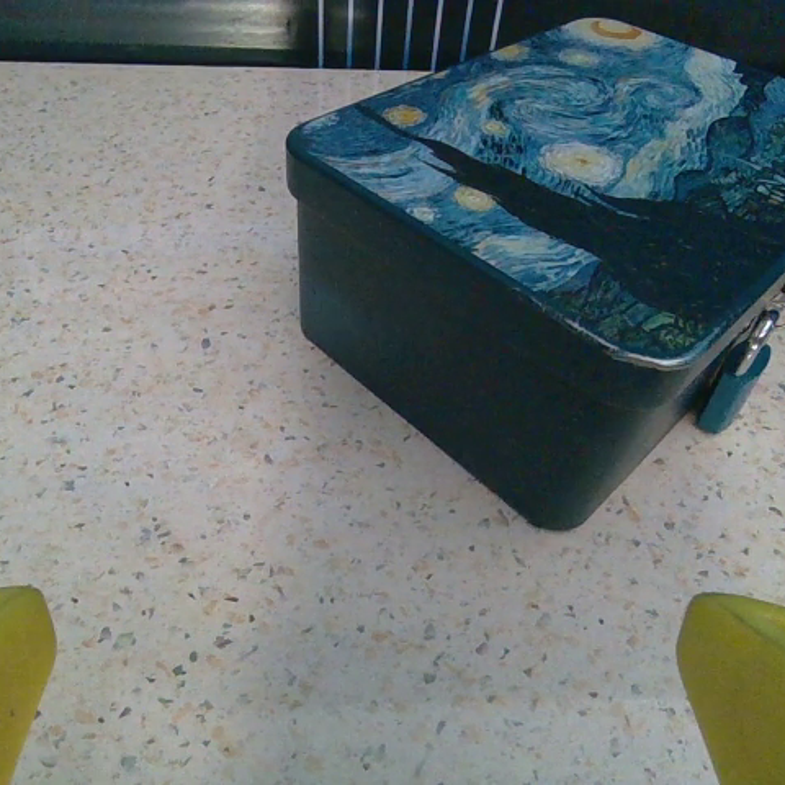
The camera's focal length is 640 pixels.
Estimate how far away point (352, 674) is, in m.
0.159
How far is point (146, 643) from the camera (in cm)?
16.2
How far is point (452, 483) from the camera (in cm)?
19.8
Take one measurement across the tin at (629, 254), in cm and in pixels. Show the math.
Physical size ≈ 14.5 cm
Edge pixels: (418, 80), (765, 367)
Size in the image = √((765 − 418)² + (367 − 80)²) = 450 px
